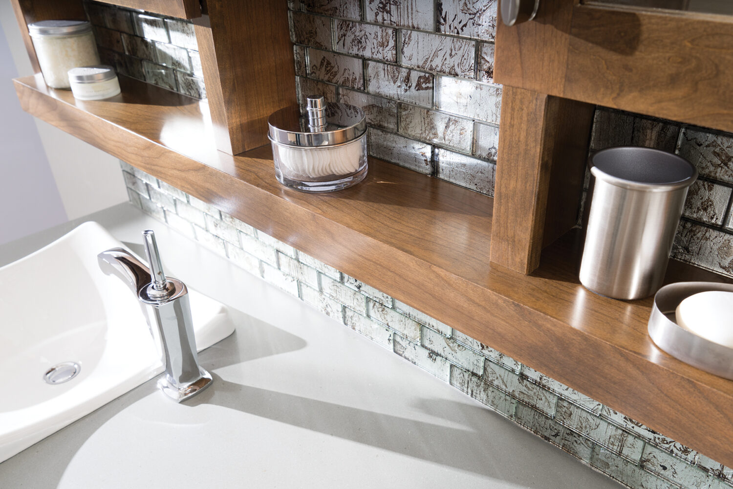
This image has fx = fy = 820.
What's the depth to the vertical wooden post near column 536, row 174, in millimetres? 641 mm.
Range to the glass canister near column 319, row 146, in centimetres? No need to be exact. 82 cm.
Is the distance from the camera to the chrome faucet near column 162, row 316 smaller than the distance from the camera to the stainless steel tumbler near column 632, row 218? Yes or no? No.
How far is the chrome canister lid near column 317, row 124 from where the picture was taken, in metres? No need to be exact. 0.83 m.
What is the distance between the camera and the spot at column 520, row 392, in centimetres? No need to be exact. 85 cm.
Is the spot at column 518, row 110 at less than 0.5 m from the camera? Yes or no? No.
